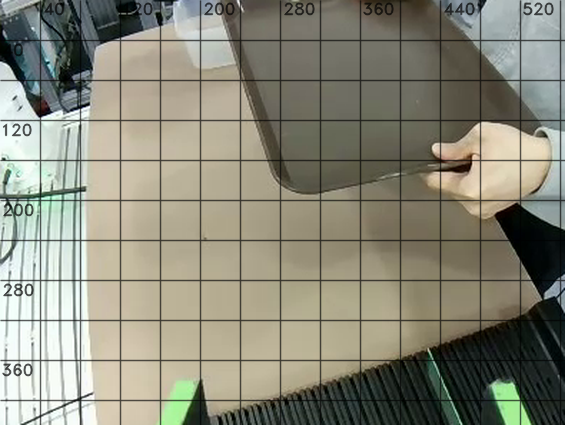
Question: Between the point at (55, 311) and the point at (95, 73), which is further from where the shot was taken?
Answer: The point at (95, 73).

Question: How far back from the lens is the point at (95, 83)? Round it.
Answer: Approximately 101 cm.

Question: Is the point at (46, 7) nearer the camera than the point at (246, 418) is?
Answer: No.

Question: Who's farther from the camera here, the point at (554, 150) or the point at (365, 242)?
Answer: The point at (365, 242).

